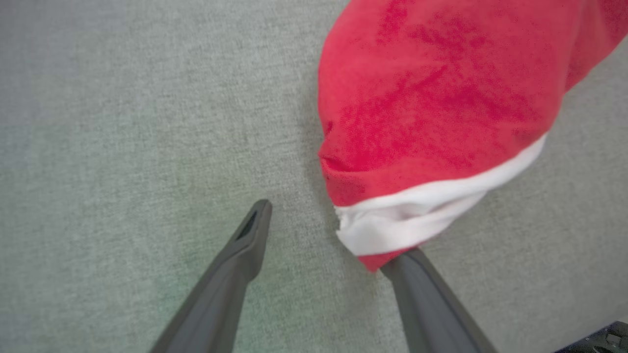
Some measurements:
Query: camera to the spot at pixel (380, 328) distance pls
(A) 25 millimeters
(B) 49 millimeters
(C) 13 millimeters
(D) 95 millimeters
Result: (D) 95 millimeters
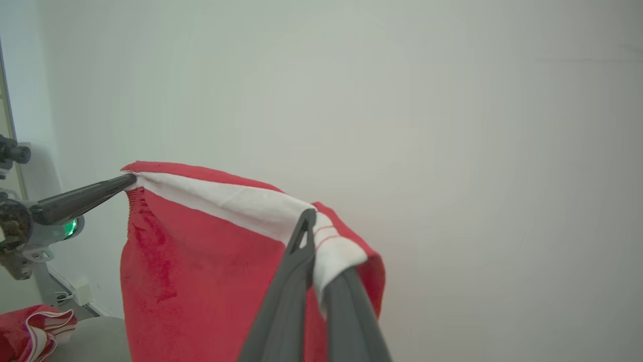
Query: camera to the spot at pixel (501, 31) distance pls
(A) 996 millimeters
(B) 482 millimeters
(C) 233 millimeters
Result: (C) 233 millimeters
